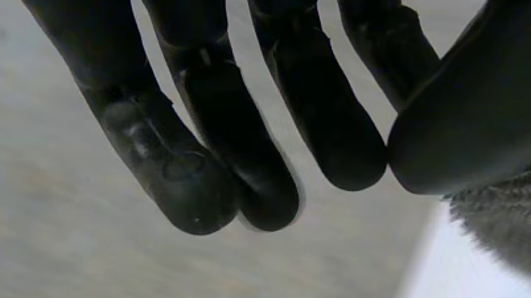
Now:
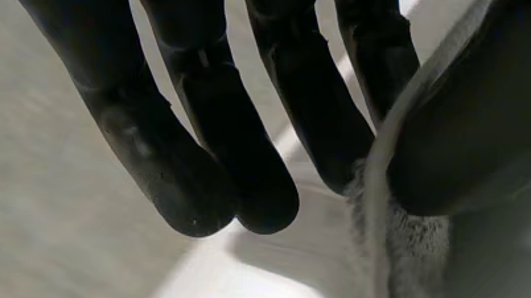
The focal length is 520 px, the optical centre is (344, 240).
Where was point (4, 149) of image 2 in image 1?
out of view
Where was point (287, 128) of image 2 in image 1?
[417, 260]
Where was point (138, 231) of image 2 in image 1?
out of view
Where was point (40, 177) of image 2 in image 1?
out of view
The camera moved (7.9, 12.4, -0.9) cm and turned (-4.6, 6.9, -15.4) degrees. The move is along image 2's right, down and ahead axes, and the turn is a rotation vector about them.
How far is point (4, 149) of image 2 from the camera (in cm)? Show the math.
Same point in image 1: out of view, so can't triangulate
Depth by eye ≈ 53.1 cm
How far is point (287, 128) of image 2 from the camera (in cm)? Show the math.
Same point in image 1: (417, 260)
Lens distortion: small
Without the rotation = (417, 260) rotated by (4.6, -6.9, 15.4) degrees = (352, 229)
Shift in y = 229 − 128 = 101 px
Pixels from centre = 229 − 240 = -11 px
Depth = (focal length × move down − pixels from centre × move ahead) / shift = (520 × 12.4 − (-11) × (-0.9)) / 101 = (6448 − 9.9) / 101 = 6438.1 / 101 = 63.7 cm
